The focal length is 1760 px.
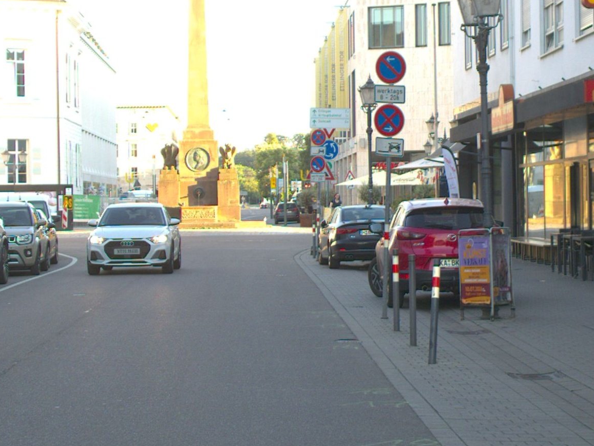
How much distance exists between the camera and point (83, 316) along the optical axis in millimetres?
22888

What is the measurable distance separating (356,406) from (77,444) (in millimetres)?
2771

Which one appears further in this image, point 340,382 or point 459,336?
point 459,336

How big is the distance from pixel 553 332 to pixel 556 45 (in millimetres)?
19879

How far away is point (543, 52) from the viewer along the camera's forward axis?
136 ft

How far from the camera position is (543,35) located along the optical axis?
42071mm

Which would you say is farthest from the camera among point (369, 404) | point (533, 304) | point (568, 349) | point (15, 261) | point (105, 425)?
point (15, 261)

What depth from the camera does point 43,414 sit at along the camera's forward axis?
1277 centimetres

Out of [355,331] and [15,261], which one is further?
[15,261]

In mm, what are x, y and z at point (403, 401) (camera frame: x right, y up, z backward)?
(825, -1371, -13674)

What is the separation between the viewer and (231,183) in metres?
78.1

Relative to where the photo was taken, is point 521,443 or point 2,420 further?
point 2,420

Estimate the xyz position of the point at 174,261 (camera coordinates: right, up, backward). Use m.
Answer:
(-2.50, -0.77, -35.95)

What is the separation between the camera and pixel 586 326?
21052 mm

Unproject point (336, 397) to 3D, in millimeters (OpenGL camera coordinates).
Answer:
(311, -1385, -14029)

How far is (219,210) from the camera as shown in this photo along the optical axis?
77.1 m

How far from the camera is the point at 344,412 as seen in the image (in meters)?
13.0

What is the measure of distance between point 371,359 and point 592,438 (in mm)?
5583

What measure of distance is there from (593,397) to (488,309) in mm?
10135

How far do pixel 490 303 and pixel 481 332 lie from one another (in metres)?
1.47

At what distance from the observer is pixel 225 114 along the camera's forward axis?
7845cm

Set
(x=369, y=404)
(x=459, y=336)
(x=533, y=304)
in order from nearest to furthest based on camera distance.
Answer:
1. (x=369, y=404)
2. (x=459, y=336)
3. (x=533, y=304)

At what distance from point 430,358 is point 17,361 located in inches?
158
